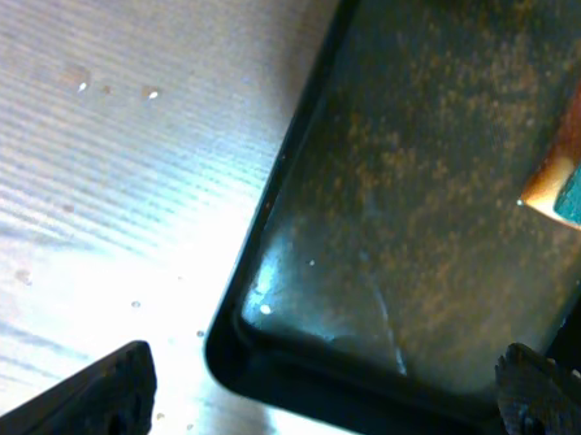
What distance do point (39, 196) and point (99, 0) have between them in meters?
0.10

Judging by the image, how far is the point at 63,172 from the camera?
0.725ft

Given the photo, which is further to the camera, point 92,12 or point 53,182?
point 53,182

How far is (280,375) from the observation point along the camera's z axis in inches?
8.73

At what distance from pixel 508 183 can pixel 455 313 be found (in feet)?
0.25

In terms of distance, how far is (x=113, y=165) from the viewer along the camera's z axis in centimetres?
21.8

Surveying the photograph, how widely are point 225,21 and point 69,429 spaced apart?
17.8 cm

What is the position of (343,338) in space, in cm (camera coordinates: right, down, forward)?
(3.0, 6.7, 23.3)

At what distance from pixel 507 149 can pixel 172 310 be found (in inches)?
7.70

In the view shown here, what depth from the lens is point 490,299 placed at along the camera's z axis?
22.2cm

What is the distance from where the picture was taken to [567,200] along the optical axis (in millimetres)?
179

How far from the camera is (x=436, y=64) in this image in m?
0.19

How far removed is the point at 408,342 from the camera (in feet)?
0.76

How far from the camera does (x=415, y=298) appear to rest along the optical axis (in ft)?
0.74

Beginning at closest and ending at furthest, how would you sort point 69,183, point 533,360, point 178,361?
point 533,360 → point 69,183 → point 178,361

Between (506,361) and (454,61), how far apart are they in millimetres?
150

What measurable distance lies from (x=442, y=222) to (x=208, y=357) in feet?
0.43

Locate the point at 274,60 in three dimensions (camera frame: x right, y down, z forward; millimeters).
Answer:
(-7, -74, 200)

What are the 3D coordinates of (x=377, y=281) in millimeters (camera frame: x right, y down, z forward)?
(47, 34, 223)

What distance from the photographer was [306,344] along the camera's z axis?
0.23m

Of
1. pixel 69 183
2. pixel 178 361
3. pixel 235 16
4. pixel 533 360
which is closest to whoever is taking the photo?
pixel 533 360

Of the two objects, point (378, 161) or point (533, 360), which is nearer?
point (533, 360)

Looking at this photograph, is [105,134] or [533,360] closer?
[533,360]
